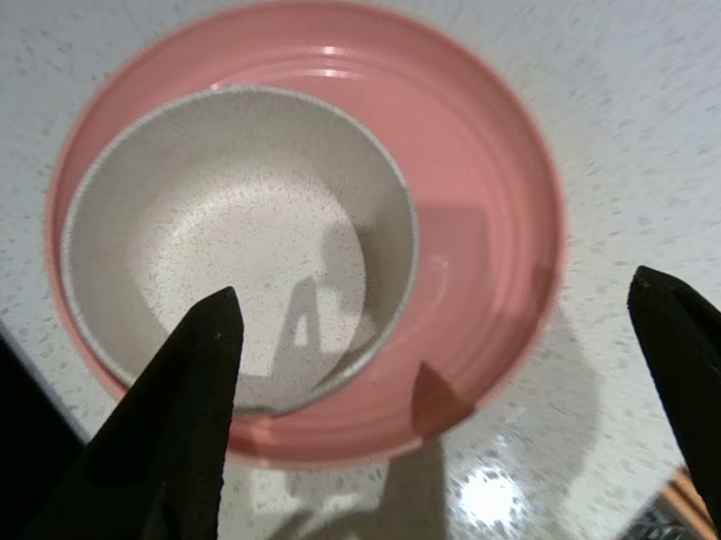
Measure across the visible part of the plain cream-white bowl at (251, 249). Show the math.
True size ≈ 12.6 cm
Opposite edges: (75, 202), (407, 291)
Apparent size = √((407 − 75)² + (291 − 202)²) = 344 px
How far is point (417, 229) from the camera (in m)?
0.215
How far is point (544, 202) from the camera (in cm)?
23.5
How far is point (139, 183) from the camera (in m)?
0.232
